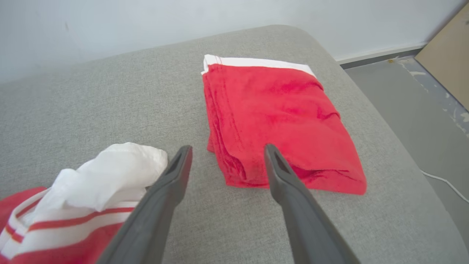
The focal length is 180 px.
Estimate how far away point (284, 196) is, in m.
0.08
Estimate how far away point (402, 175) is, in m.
0.22
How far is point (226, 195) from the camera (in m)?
0.19
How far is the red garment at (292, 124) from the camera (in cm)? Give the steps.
Real size ≈ 16.0 cm
Opposite edges: (208, 120), (345, 128)
Apparent size = √((345 - 208)² + (128 - 120)²) = 137 px
Distance from the camera = focal length · real size / apparent size = 180 · 16.0 / 137 = 21.0 cm
